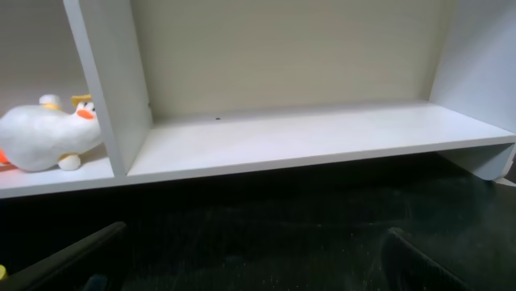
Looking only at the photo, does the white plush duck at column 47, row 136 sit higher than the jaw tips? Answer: Yes.
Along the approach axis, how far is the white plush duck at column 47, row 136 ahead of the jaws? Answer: Approx. 17.9 centimeters.
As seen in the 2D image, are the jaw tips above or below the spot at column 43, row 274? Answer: The jaw tips appear above the spot at column 43, row 274 in the 2D image.
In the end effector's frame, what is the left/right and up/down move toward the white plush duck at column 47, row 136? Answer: Move 23.1 centimeters to the left and 5.0 centimeters down.
